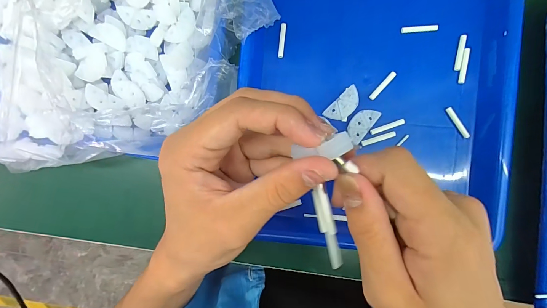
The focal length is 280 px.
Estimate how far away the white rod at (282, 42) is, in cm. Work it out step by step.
Edge pixels: (284, 22), (280, 58)
True span ≈ 3.6 cm
Apparent span = √((284 - 280)² + (58 - 22)²) = 36 px
Depth = focal length × true span / apparent span = 280 × 3.6 / 36 = 28.0 cm
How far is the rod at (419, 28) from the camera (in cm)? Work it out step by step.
Edge pixels: (400, 30), (438, 27)
True span ≈ 3.7 cm
Apparent span = √((438 - 400)² + (30 - 27)²) = 38 px
Depth = focal length × true span / apparent span = 280 × 3.7 / 38 = 27.3 cm
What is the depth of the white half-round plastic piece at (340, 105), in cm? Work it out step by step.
Edge pixels: (355, 86), (325, 117)
True span ≈ 4.3 cm
Apparent span = √((355 - 325)² + (117 - 86)²) = 43 px
Depth = focal length × true span / apparent span = 280 × 4.3 / 43 = 28.0 cm
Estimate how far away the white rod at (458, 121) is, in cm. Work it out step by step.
Edge pixels: (447, 107), (467, 138)
True span ≈ 3.6 cm
Apparent span = √((467 - 447)² + (138 - 107)²) = 37 px
Depth = focal length × true span / apparent span = 280 × 3.6 / 37 = 27.2 cm
